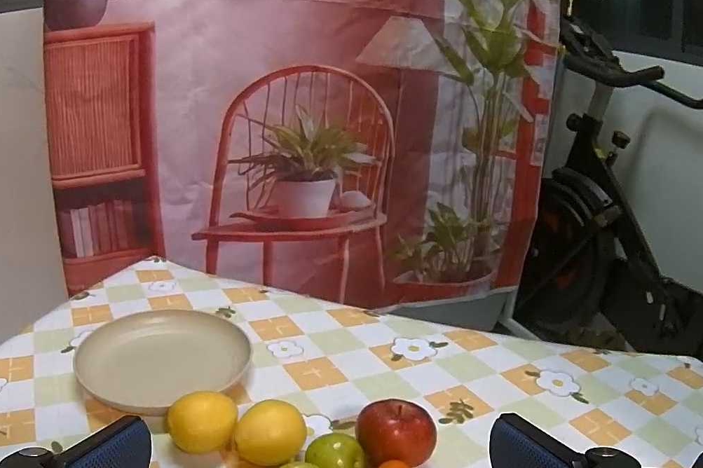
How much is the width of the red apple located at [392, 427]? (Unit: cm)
About 6.8 cm, judging by the image.
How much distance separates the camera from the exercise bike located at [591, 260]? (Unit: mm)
The camera is 1354 mm from the exercise bike located at [591, 260].
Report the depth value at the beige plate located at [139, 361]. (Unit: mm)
It's 560 mm away.
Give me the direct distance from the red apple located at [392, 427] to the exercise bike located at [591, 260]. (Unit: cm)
Somewhere around 119.9 cm.
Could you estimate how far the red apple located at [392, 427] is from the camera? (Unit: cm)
Estimated at 41.5 cm.
